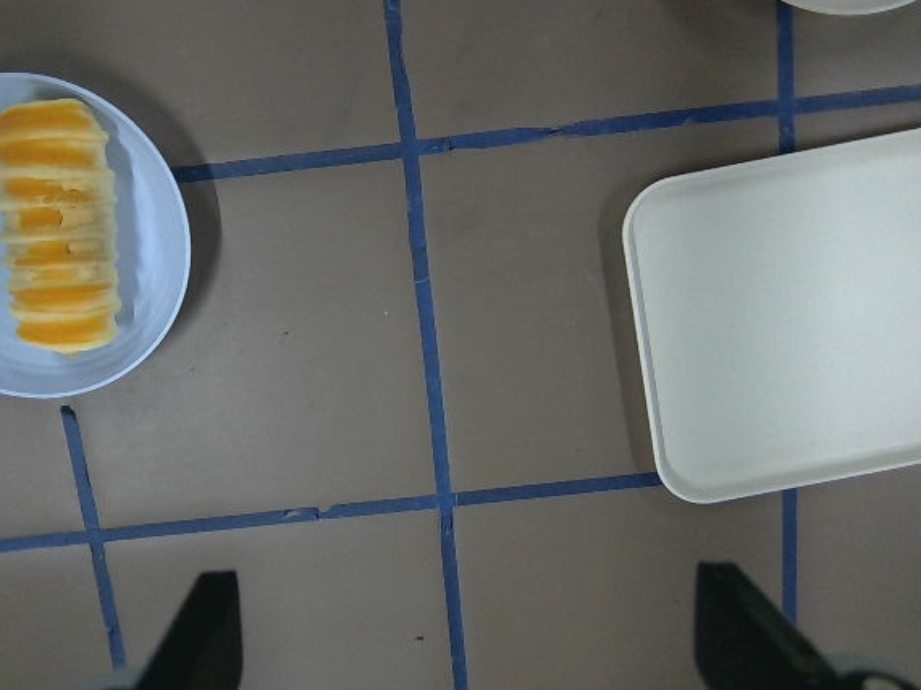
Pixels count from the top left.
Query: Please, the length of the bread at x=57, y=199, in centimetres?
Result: 14.9 cm.
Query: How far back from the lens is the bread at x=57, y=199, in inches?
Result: 17.1 in.
